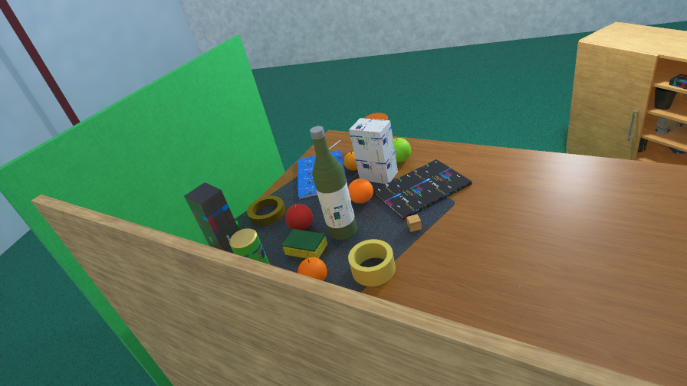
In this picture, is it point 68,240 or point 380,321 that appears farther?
point 68,240

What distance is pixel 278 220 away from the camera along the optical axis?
49.15 inches

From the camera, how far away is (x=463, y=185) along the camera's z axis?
1.193 m

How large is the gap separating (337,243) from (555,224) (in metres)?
0.518

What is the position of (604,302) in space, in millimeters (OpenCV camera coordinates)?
(496, 208, 841)

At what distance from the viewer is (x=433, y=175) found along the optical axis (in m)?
1.258

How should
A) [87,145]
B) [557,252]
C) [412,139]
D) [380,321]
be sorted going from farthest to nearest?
1. [412,139]
2. [87,145]
3. [557,252]
4. [380,321]

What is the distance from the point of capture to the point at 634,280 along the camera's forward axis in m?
0.866

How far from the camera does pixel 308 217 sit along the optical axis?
3.804 feet

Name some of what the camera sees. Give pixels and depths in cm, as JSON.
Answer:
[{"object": "box", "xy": [374, 150], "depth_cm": 122.8}, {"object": "block", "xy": [414, 223], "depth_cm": 108.5}]

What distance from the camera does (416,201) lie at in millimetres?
1176

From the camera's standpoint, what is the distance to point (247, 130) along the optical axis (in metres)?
1.693

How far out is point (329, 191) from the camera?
103.9cm

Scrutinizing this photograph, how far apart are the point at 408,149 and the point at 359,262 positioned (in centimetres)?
43.9

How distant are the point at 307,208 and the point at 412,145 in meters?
0.459

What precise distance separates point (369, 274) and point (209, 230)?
1.396 ft

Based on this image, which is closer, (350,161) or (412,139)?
(350,161)

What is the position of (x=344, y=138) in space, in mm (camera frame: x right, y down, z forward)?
(4, -193, 1558)
